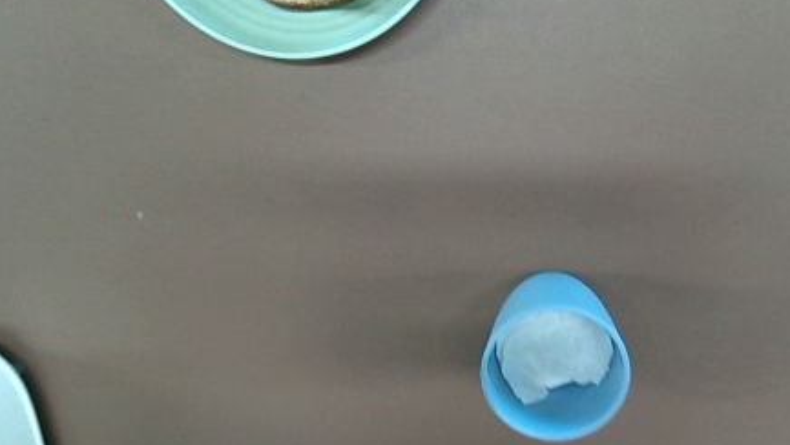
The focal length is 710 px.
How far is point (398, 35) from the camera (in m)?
0.421
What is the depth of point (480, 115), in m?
0.434
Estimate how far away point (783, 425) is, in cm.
49.3
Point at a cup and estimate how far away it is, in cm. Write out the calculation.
Position in the image: (575, 409)
Edge pixels: (514, 290), (586, 434)
Apparent size = √((586 − 514)² + (434 − 290)²) = 161 px
True size ≈ 9.6 cm
Depth = focal length × true size / apparent size = 710 × 9.6 / 161 = 42.3 cm
